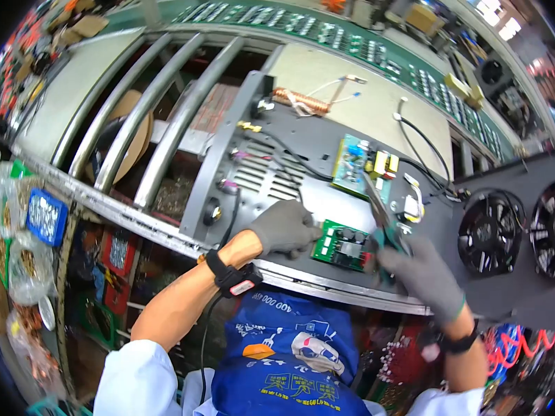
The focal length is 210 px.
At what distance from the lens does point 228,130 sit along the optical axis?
31.8 cm

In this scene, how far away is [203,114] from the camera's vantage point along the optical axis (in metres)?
0.88

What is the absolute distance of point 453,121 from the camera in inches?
21.01

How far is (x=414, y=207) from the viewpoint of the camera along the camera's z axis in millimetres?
370

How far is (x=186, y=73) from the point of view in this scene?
1.32 m

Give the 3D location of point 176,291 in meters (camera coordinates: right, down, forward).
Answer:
(-0.140, 0.114, 0.255)

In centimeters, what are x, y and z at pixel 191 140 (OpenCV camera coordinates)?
(-29.1, -22.9, 65.8)

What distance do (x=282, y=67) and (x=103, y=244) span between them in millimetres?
865

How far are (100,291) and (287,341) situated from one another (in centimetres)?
77.0

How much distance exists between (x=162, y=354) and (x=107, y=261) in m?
0.64

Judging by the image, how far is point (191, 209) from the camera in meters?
0.30

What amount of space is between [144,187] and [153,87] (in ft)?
0.98

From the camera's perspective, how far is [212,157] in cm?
31.3

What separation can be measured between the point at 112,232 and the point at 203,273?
0.67m

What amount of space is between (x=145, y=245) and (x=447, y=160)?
112.5 centimetres

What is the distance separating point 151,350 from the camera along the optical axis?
209 mm

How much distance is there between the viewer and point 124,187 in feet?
4.21

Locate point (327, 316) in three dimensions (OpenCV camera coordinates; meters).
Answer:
(0.119, 0.258, 0.452)
